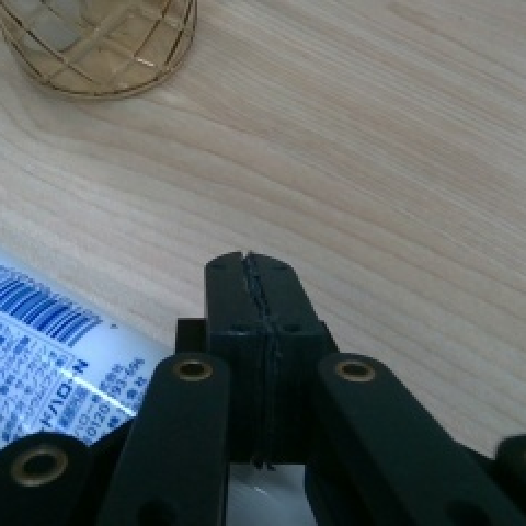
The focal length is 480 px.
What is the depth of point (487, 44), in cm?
18.8
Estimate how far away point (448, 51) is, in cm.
18.6
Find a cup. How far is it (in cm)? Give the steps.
Pixel: (101, 49)
Edge pixels: (12, 49), (187, 49)
Size in pixels = 187 - 12 = 175 px
True size ≈ 6.0 cm
Depth = focal length · true size / size in pixels = 480 · 6.0 / 175 = 16.5 cm
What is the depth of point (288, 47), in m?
0.185
